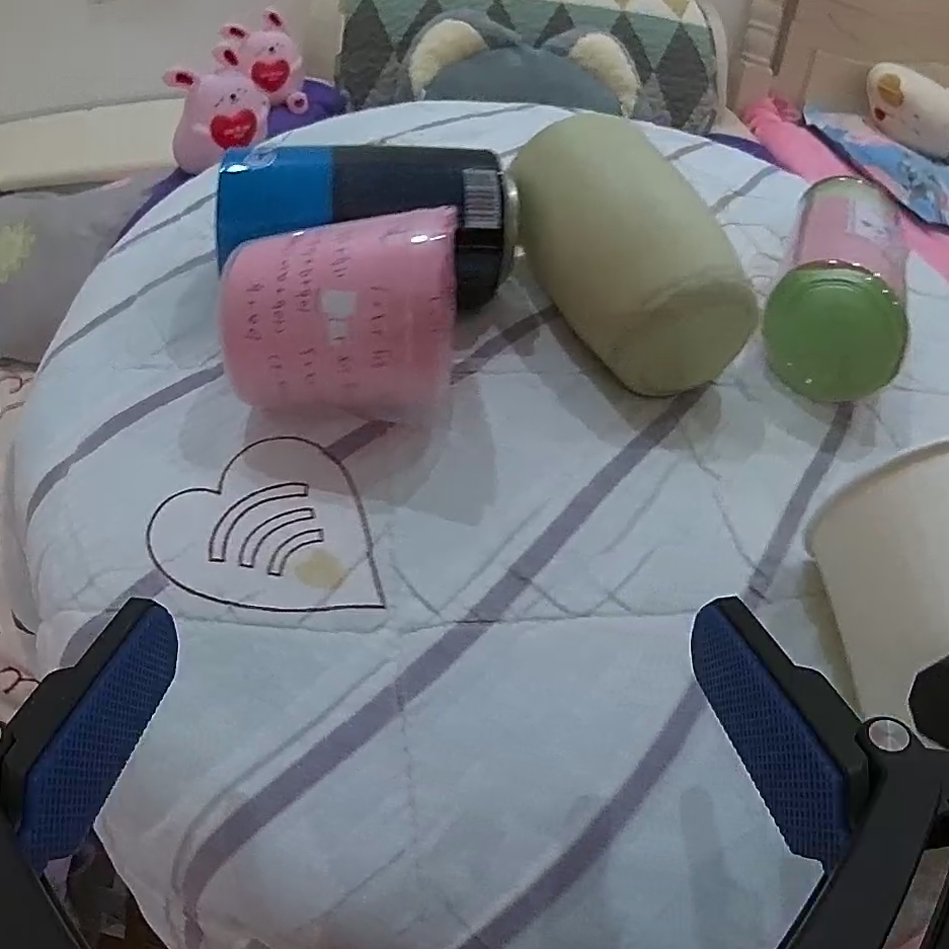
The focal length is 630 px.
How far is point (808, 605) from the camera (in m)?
0.162
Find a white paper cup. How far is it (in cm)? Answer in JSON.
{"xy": [919, 550], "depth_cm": 11.8}
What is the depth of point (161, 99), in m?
1.165
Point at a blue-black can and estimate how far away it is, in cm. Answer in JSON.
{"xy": [278, 188], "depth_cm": 20.5}
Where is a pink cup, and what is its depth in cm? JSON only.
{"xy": [339, 316], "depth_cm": 16.6}
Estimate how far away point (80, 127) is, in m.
1.078
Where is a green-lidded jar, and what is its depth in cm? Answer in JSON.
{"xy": [835, 312], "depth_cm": 20.5}
